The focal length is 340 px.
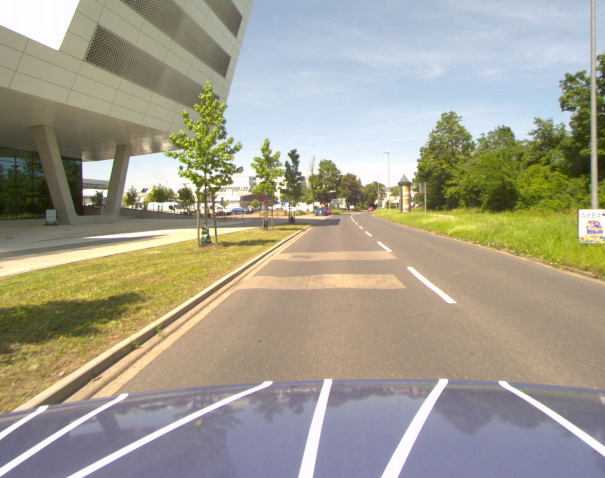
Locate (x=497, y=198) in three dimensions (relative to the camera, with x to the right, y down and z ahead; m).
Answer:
(23.21, -4.72, 38.33)

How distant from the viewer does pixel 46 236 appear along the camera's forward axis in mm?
18781

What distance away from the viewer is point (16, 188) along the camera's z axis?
2957cm

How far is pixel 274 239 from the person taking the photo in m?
15.7

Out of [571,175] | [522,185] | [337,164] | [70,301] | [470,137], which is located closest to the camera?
[70,301]

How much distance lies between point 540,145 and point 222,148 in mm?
39346

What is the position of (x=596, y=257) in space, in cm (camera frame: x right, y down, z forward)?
(698, 44, 759)

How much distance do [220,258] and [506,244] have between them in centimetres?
914

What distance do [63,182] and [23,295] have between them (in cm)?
2255

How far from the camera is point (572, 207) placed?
25.6 m

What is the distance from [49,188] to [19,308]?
23.9m

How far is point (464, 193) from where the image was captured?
49.8 m

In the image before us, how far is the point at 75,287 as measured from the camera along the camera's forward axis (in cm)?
699

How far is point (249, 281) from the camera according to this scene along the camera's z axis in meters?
7.95

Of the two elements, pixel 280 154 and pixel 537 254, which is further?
pixel 280 154

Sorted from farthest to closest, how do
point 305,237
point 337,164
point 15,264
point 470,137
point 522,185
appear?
point 337,164
point 470,137
point 522,185
point 305,237
point 15,264

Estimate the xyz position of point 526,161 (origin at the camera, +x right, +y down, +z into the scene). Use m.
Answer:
(25.85, -8.91, 36.55)

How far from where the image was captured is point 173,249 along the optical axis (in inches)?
503

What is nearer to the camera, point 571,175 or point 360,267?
point 360,267

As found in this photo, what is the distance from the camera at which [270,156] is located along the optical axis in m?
20.1

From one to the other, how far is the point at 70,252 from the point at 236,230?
10.9 meters

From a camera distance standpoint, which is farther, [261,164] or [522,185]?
[522,185]

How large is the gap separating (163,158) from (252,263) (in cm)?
482
